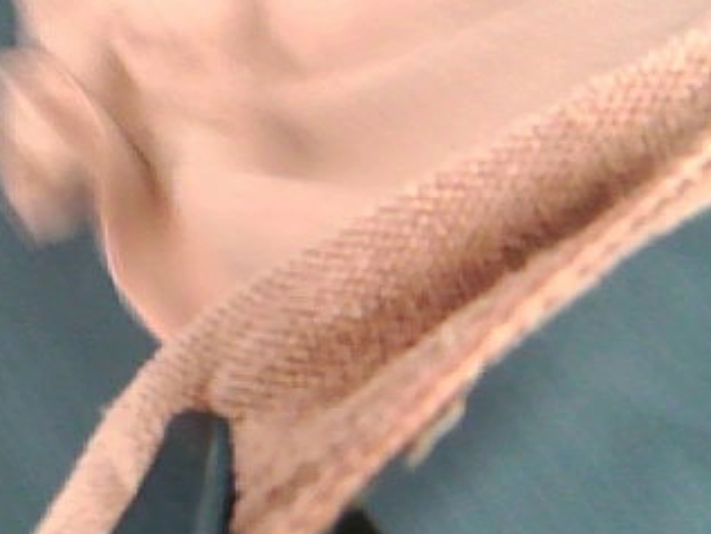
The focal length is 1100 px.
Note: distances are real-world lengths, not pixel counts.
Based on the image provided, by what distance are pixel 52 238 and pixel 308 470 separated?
0.389 metres

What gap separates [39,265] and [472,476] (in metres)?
0.201

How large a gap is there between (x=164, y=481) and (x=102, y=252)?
381mm

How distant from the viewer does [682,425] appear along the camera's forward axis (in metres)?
0.471

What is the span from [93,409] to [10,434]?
0.036 metres

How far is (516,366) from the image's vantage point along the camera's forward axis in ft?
1.545

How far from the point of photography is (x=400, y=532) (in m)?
0.455

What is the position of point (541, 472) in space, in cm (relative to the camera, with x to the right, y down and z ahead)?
(7.4, 8.2, 46.3)

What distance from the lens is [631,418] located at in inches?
18.51

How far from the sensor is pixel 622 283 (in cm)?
48.2

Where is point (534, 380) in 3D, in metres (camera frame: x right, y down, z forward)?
(0.073, 0.046, 0.471)

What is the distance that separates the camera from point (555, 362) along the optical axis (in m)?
0.473

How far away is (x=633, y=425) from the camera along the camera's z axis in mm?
470

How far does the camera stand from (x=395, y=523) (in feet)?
1.497
